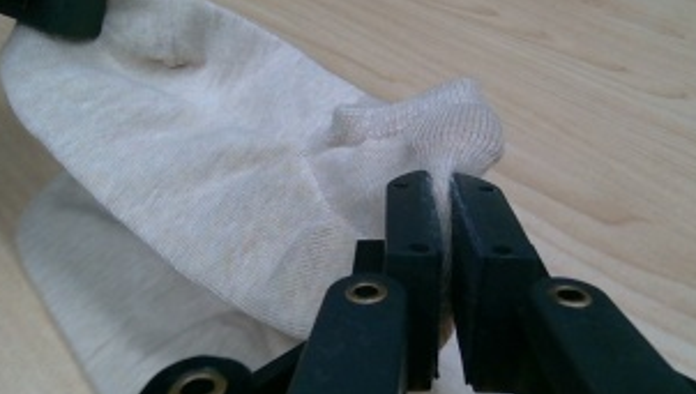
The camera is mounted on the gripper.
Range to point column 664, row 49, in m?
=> approximately 0.271m
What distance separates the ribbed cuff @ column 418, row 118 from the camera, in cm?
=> approximately 10.1cm
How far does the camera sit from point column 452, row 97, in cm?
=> approximately 10.2cm
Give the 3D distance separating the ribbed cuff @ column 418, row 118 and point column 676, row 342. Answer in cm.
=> approximately 13.0cm
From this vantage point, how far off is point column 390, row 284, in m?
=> approximately 0.068m
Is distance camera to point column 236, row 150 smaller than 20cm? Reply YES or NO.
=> YES
